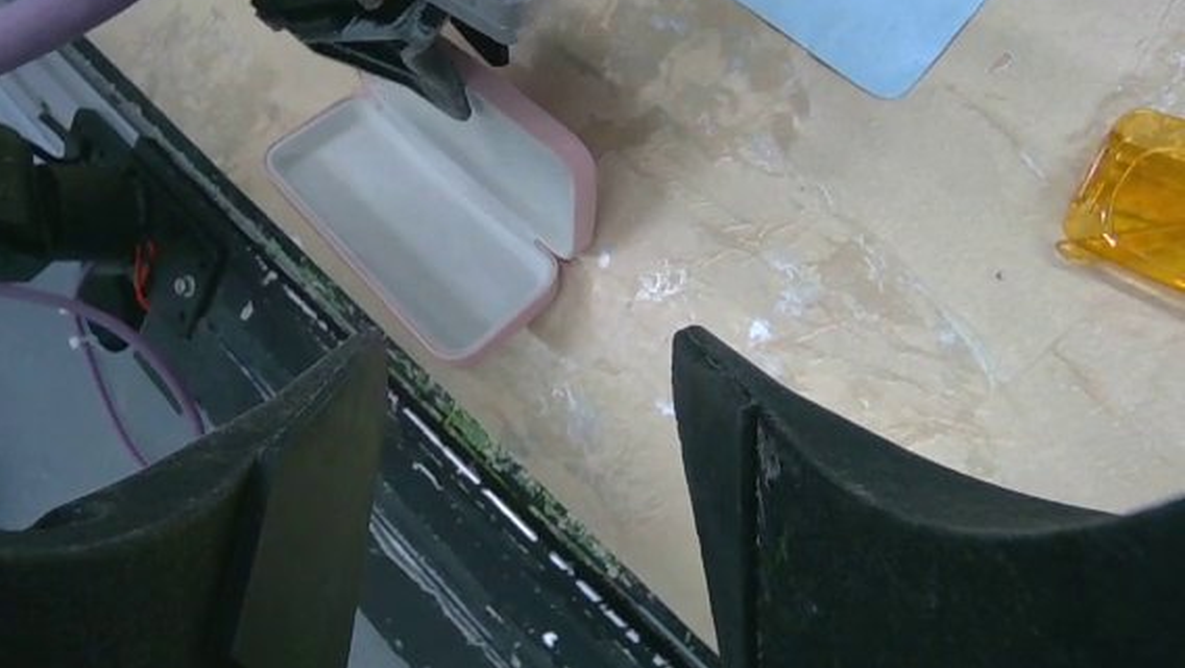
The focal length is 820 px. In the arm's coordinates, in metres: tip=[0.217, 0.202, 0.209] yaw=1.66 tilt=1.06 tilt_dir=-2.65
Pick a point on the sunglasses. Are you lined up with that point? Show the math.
Sunglasses: at (1133, 199)
Where the gripper would land if lowered straight down: (825, 300)
Gap right in the image: about 0.096 m
Gap up in the image: about 0.033 m
Image right, in the arm's axes = (cos(yaw), sin(yaw)) = (cos(1.66), sin(1.66)) = (-0.089, 0.996)
Image up, in the arm's axes = (-sin(yaw), cos(yaw)) = (-0.996, -0.089)
Move = gap right * image right + gap up * image up = 0.096 * (-0.089, 0.996) + 0.033 * (-0.996, -0.089) = (-0.041, 0.093) m
Goal = tip + move = (0.217, 0.202) + (-0.041, 0.093) = (0.176, 0.295) m
Length of the move = sqrt((-0.041)^2 + 0.093^2) = 0.102 m
Lined up (within 0.02 m)? 0.102 >= 0.02, so no
